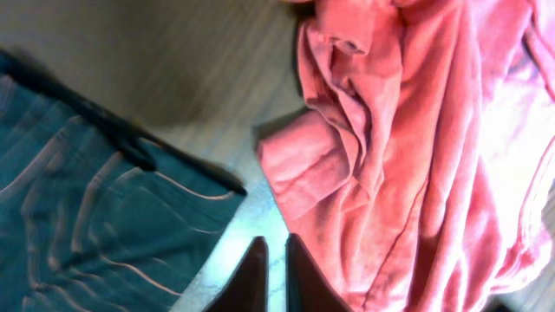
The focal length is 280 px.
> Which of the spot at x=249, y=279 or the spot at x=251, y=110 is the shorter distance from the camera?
Of the spot at x=249, y=279 and the spot at x=251, y=110, nearest the camera position is the spot at x=249, y=279.
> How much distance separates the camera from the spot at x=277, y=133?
Along the camera's viewing axis, the spot at x=277, y=133 is 16 cm out.
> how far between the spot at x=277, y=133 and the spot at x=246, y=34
The real-world distance between the spot at x=277, y=133 and the spot at x=246, y=34 is approximately 6 cm.
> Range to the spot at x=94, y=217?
Relative to the camera, the spot at x=94, y=217 sits at a depth of 15 cm.
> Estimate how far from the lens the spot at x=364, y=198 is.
The camera is separated from the spot at x=364, y=198 by 16 cm.
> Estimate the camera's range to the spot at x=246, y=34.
The spot at x=246, y=34 lies at roughly 15 cm from the camera.
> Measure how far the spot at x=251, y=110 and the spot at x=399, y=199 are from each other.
The distance separating the spot at x=251, y=110 and the spot at x=399, y=199 is roughly 10 cm.
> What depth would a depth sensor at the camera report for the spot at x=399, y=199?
From the look of it, the spot at x=399, y=199 is 17 cm from the camera.
